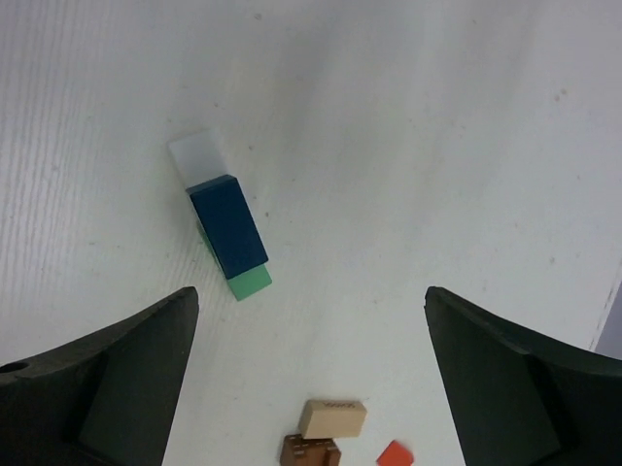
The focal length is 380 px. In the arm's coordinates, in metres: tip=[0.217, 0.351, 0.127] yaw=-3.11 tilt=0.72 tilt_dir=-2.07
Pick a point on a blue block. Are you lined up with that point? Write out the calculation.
Blue block: pixel (225, 218)
Spot straight below the gripper: (249, 226)
Gap right in the image ≈ -0.014 m
Gap up in the image ≈ 0.006 m
Image right, in the arm's axes = (cos(yaw), sin(yaw)) = (cos(-3.11), sin(-3.11)) = (-1.000, -0.032)
Image up, in the arm's axes = (-sin(yaw), cos(yaw)) = (0.032, -1.000)
Move = gap right · image right + gap up · image up = -0.014 · (-1.000, -0.032) + 0.006 · (0.032, -1.000) = (0.014, -0.006) m
Goal = tip + move = (0.217, 0.351) + (0.014, -0.006) = (0.231, 0.345) m
Distance to move = √(0.014² + (-0.006)²) = 0.015 m
Lined up (within 0.02 m)? 0.015 < 0.02, so yes
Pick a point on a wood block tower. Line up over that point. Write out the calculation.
Wood block tower: pixel (234, 247)
Spot straight below the gripper: (249, 226)
Gap right in the image ≈ -0.009 m
Gap up in the image ≈ -0.012 m
Image right, in the arm's axes = (cos(yaw), sin(yaw)) = (cos(-3.11), sin(-3.11)) = (-1.000, -0.032)
Image up, in the arm's axes = (-sin(yaw), cos(yaw)) = (0.032, -1.000)
Move = gap right · image right + gap up · image up = -0.009 · (-1.000, -0.032) + (-0.012) · (0.032, -1.000) = (0.009, 0.012) m
Goal = tip + move = (0.217, 0.351) + (0.009, 0.012) = (0.226, 0.363) m
Distance to move = √(0.009² + 0.012²) = 0.015 m
Lined up already (within 0.02 m)? 0.015 < 0.02, so yes
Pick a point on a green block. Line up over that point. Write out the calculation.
Green block: pixel (252, 282)
Spot straight below the gripper: (249, 226)
Gap right in the image ≈ 0.006 m
Gap up in the image ≈ -0.048 m
Image right, in the arm's axes = (cos(yaw), sin(yaw)) = (cos(-3.11), sin(-3.11)) = (-1.000, -0.032)
Image up, in the arm's axes = (-sin(yaw), cos(yaw)) = (0.032, -1.000)
Move = gap right · image right + gap up · image up = 0.006 · (-1.000, -0.032) + (-0.048) · (0.032, -1.000) = (-0.008, 0.048) m
Goal = tip + move = (0.217, 0.351) + (-0.008, 0.048) = (0.209, 0.399) m
Distance to move = √((-0.008)² + 0.048²) = 0.049 m
Lined up already (within 0.02 m)? 0.049 ≥ 0.02, so no
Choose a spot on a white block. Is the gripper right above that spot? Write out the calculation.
White block: pixel (196, 153)
Spot straight below the gripper: (249, 226)
Gap right in the image ≈ -0.024 m
Gap up in the image ≈ 0.045 m
Image right, in the arm's axes = (cos(yaw), sin(yaw)) = (cos(-3.11), sin(-3.11)) = (-1.000, -0.032)
Image up, in the arm's axes = (-sin(yaw), cos(yaw)) = (0.032, -1.000)
Move = gap right · image right + gap up · image up = -0.024 · (-1.000, -0.032) + 0.045 · (0.032, -1.000) = (0.025, -0.044) m
Goal = tip + move = (0.217, 0.351) + (0.025, -0.044) = (0.242, 0.307) m
Distance to move = √(0.025² + (-0.044)²) = 0.051 m
Lined up (within 0.02 m)? 0.051 ≥ 0.02, so no
